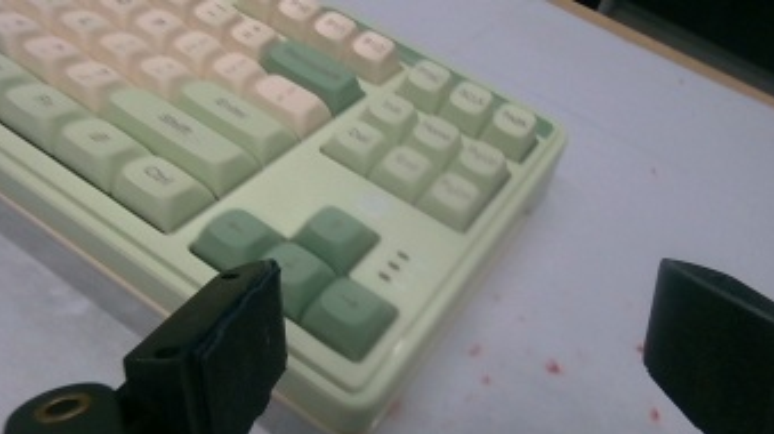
Please say whether the Ctrl key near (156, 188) is too wide for gripper fingers that open to 1 cm. Return a boolean. True
If the keyboard near (213, 135) had to go to where the Ctrl key near (156, 188) is, what would the move be in the camera's left/right, up/down and forward/back directions? Left 0.8 cm, down 2.0 cm and back 1.8 cm.
